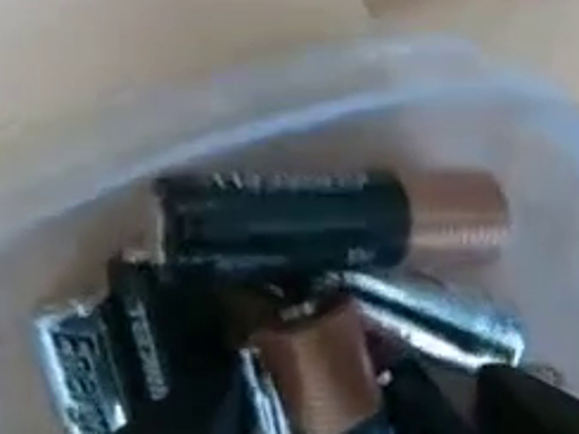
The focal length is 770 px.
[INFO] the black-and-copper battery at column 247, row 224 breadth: 1.5cm
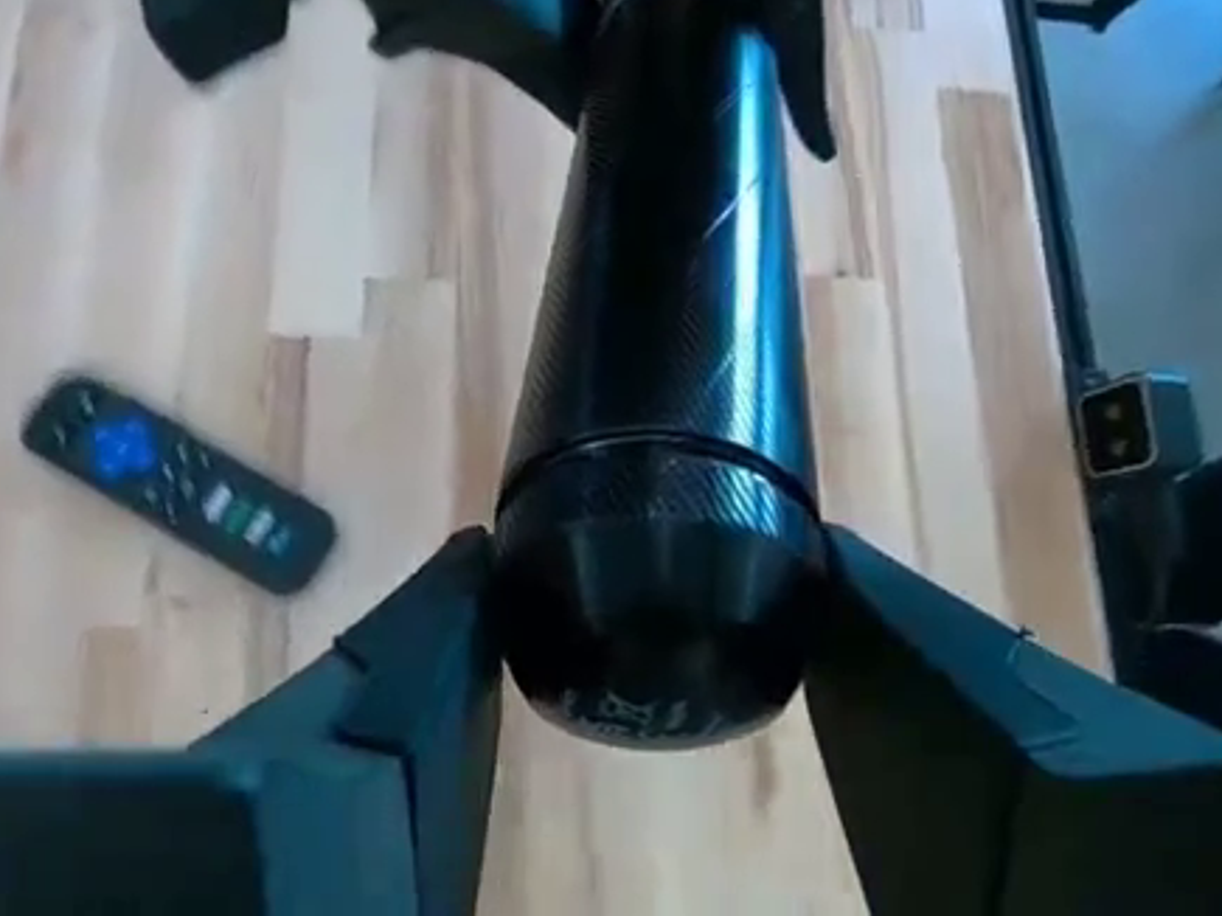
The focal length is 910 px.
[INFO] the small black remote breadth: 3.9cm
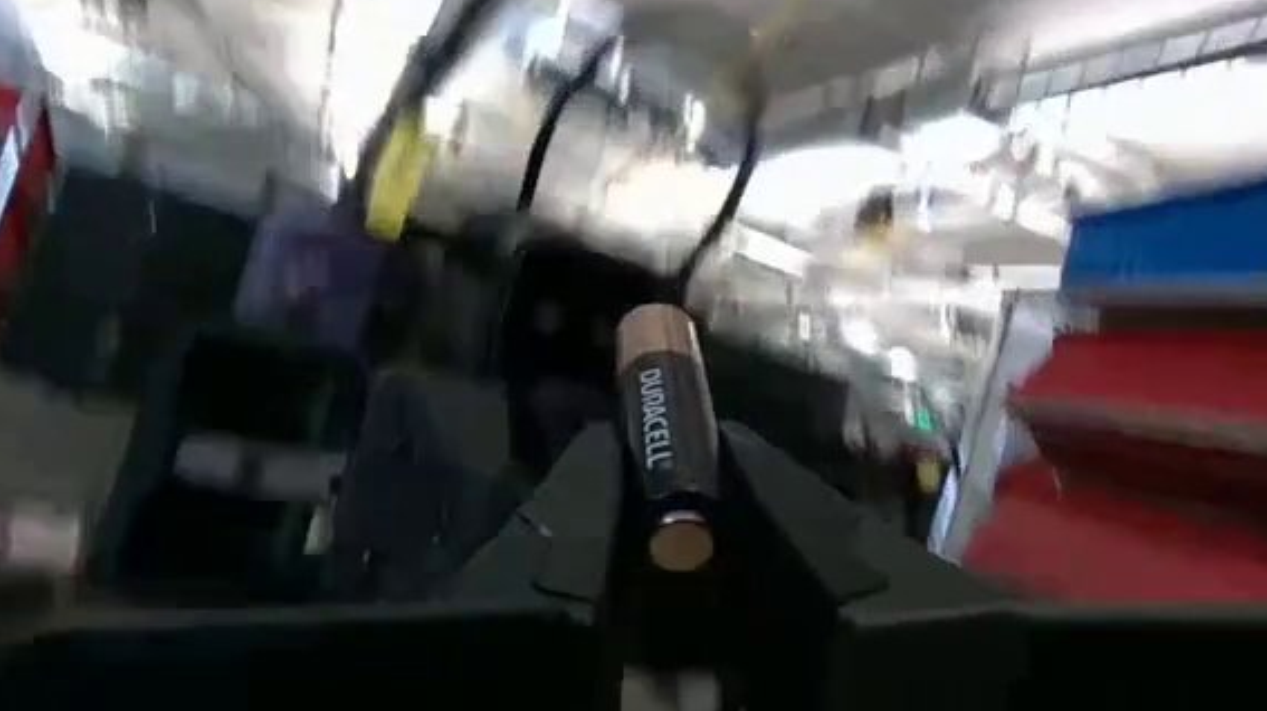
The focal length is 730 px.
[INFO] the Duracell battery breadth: 1.3cm
